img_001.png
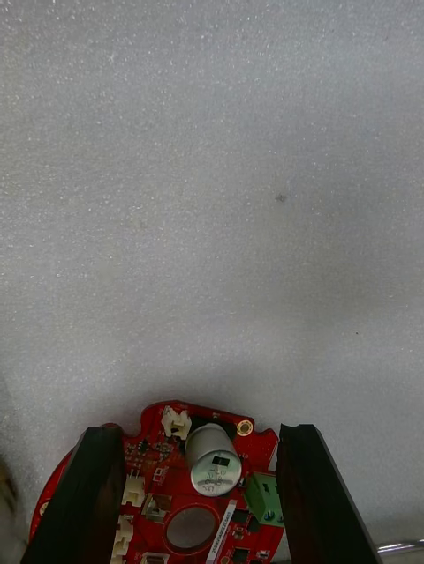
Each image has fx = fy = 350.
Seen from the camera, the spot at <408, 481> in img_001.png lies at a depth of 5.5 in.
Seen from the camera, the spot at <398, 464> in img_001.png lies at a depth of 5.4 in.
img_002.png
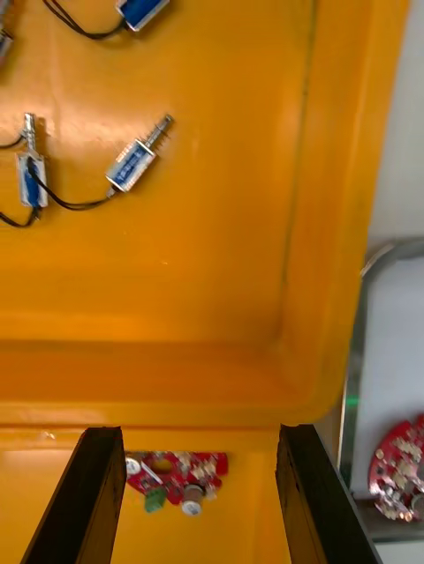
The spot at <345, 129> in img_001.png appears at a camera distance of 3.9 in.
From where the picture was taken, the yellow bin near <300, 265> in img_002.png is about 8.8 in away.
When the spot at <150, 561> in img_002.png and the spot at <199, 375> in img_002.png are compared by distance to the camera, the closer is the spot at <199, 375> in img_002.png.
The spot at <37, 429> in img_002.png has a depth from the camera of 7.7 in.
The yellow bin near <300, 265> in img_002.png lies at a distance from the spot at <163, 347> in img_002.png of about 4.5 in.
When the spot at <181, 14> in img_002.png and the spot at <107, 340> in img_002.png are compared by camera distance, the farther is the spot at <107, 340> in img_002.png.
